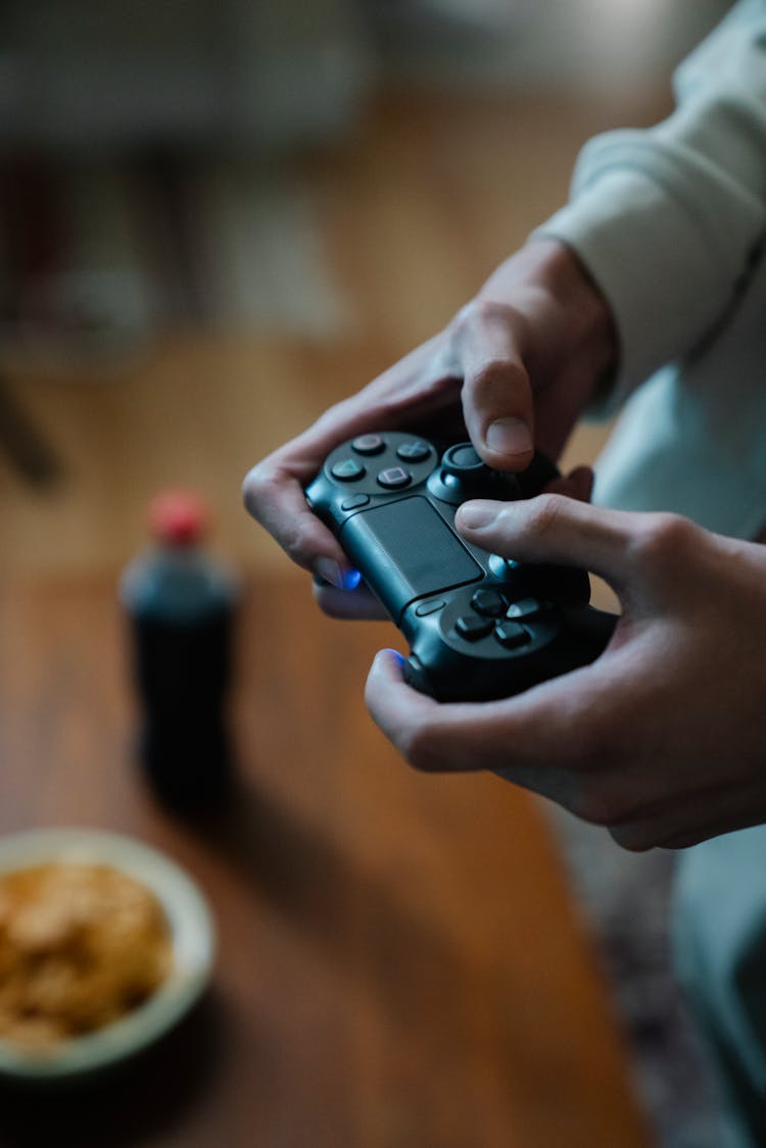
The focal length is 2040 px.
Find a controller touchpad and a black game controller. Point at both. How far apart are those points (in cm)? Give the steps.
Controller touchpad: at (408, 551), depth: about 80.8 cm
Black game controller: at (452, 576), depth: about 80.0 cm
Offset in the image plane: about 2.0 cm
Depth offset = 80.8 - 80.0 = 0.8 cm
Straight-line distance = sqrt(offset in the image plane^2 + depth offset^2) = sqrt(2.0^2 + 0.8^2) = 2.2 cm
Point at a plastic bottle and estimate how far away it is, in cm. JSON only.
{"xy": [182, 653], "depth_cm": 133.8}
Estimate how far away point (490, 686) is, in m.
0.761
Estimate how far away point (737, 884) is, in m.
1.122
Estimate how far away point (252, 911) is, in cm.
127.5
